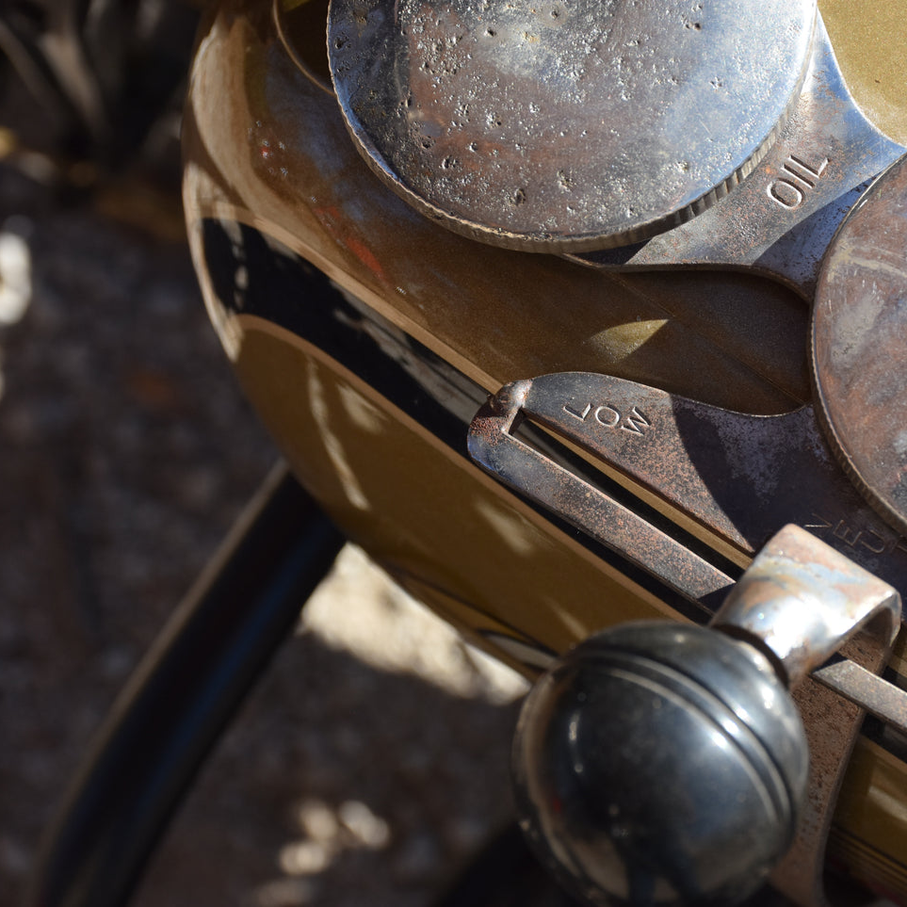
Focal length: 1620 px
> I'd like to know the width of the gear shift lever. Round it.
4 centimetres
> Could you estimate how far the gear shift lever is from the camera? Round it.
21 centimetres
